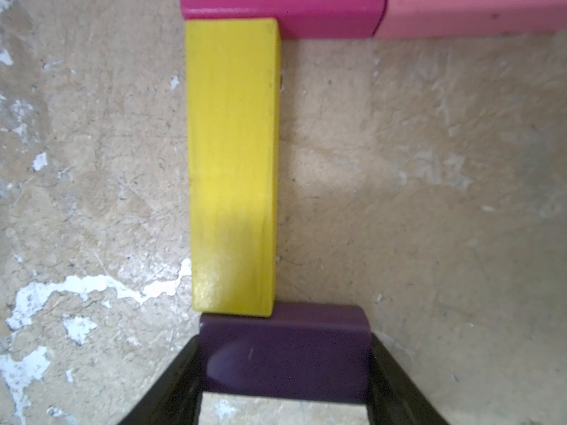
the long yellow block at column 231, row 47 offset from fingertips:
Left 0.6 in, up 3.8 in and forward 0.9 in.
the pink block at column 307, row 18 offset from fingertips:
Right 0.3 in, up 4.1 in and forward 1.0 in.
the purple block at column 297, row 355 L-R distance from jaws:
Right 0.2 in.
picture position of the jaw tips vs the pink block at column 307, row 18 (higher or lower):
Lower.
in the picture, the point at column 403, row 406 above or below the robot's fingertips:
Below.
